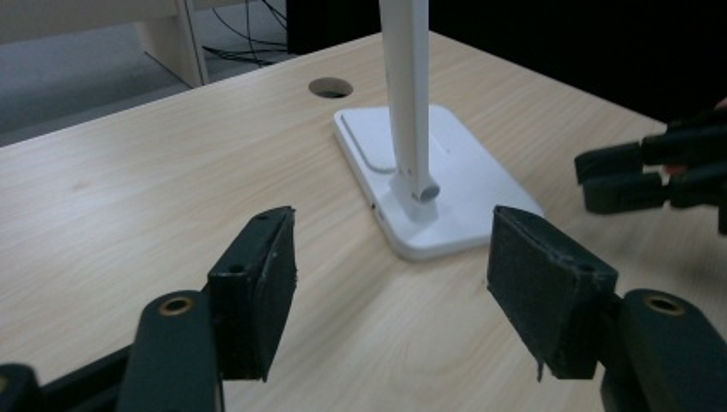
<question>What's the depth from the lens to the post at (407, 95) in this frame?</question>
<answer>Around 0.203 m</answer>
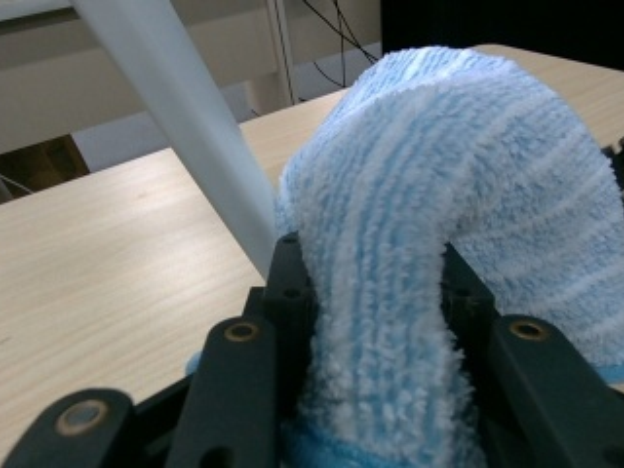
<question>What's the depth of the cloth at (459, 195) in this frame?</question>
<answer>Around 0.087 m</answer>
